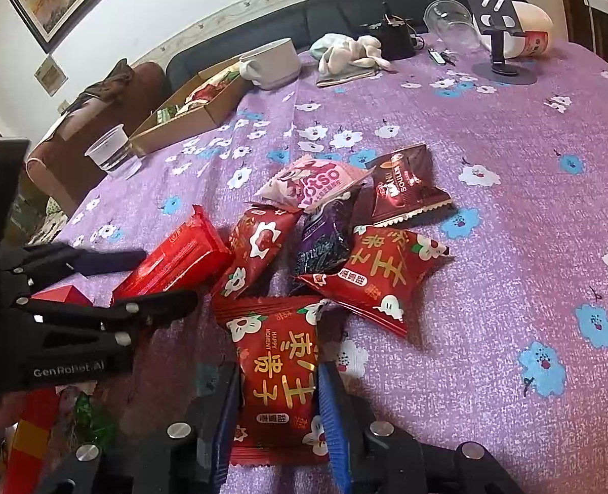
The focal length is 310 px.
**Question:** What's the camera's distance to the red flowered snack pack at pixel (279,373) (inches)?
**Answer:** About 4.2 inches from the camera.

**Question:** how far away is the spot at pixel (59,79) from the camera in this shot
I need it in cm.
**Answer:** Around 157.3 centimeters.

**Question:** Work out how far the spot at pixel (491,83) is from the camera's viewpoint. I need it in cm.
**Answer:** The depth is 25.4 centimeters.

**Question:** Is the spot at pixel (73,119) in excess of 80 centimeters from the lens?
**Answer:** Yes

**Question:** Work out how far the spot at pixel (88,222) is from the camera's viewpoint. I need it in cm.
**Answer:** I'd estimate 35.6 centimeters.

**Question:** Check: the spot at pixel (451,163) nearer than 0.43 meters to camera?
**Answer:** Yes

